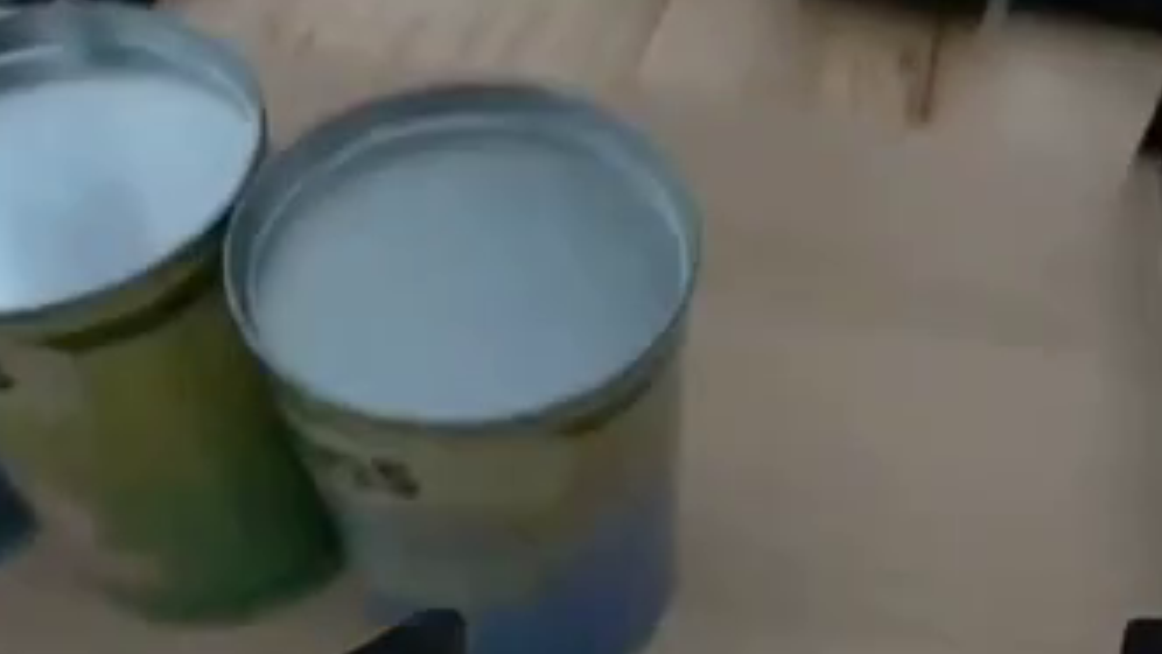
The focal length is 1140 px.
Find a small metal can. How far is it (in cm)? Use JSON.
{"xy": [463, 246], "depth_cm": 17.0}
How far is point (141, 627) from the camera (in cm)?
23.1
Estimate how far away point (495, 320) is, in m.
0.16
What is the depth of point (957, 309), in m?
0.29
